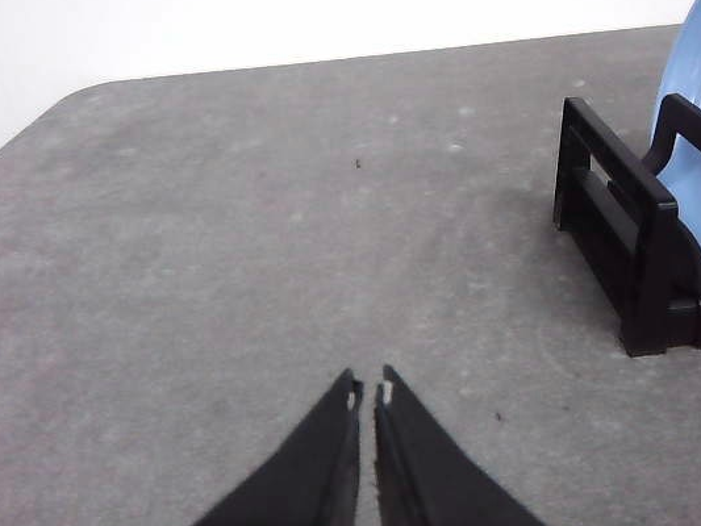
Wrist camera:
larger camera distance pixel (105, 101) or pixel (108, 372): pixel (105, 101)
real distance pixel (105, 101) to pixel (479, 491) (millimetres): 709
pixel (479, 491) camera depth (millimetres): 79
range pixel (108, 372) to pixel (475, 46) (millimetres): 554
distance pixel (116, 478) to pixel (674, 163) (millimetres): 327
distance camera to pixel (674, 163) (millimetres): 335
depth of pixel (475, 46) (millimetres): 687
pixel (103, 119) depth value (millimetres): 639
